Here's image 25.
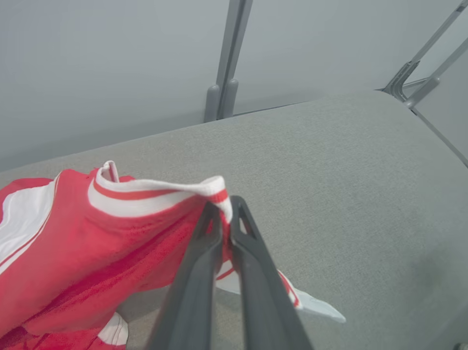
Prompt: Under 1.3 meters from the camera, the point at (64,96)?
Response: yes

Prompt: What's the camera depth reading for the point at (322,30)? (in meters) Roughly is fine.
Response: From where the picture was taken, the point at (322,30) is about 0.72 meters away.

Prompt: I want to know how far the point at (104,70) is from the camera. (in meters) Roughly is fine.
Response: Looking through the camera, the point at (104,70) is about 0.51 meters away.

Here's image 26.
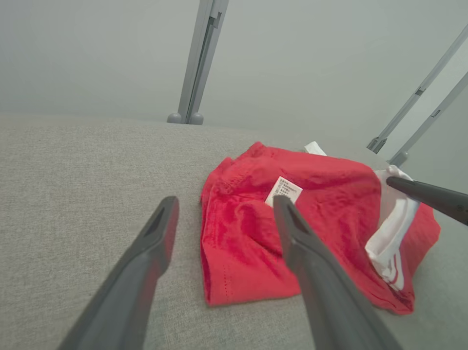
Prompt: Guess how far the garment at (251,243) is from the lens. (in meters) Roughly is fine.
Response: Looking through the camera, the garment at (251,243) is about 0.21 meters away.

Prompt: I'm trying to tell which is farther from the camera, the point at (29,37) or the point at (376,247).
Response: Ranking the point at (29,37) and the point at (376,247) by depth, the farther comes out as the point at (29,37).

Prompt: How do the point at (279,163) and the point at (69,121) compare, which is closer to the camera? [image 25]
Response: Of the point at (279,163) and the point at (69,121), the shallower in depth is the point at (279,163).

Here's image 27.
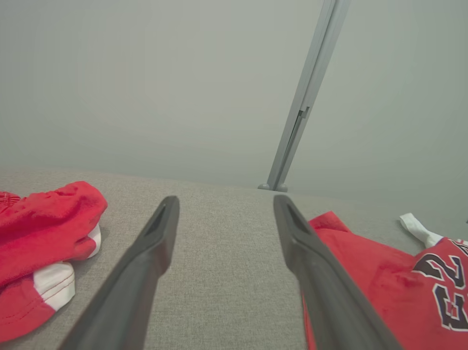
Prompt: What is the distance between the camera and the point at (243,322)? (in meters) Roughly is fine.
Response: Along the camera's viewing axis, the point at (243,322) is 0.21 meters out.

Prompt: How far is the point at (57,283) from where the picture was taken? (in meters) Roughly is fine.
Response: From where the picture was taken, the point at (57,283) is about 0.18 meters away.

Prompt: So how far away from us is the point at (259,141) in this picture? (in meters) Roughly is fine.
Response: The z-distance from the camera to the point at (259,141) is 0.70 meters.

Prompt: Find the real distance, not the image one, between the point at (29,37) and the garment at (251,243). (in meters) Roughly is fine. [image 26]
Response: The direct distance between the point at (29,37) and the garment at (251,243) works out to 0.54 meters.

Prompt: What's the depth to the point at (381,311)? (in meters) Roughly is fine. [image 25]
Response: Seen from the camera, the point at (381,311) lies at a depth of 0.34 meters.

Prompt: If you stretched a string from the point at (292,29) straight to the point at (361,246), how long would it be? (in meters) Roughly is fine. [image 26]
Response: The point at (292,29) and the point at (361,246) are 0.60 meters apart.

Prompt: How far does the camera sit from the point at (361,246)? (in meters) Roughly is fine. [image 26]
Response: The depth of the point at (361,246) is 0.25 meters.

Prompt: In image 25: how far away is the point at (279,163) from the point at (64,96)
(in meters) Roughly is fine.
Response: Straight-line distance, the point at (64,96) to the point at (279,163): 0.49 meters.

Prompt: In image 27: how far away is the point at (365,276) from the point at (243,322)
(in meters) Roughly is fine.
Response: distance from the point at (243,322) to the point at (365,276) is roughly 0.14 meters

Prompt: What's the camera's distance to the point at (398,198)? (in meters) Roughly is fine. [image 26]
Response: The z-distance from the camera to the point at (398,198) is 0.25 meters.

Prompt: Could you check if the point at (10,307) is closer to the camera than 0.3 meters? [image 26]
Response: yes

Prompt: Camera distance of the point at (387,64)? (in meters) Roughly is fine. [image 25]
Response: The point at (387,64) is at a depth of 1.05 meters.

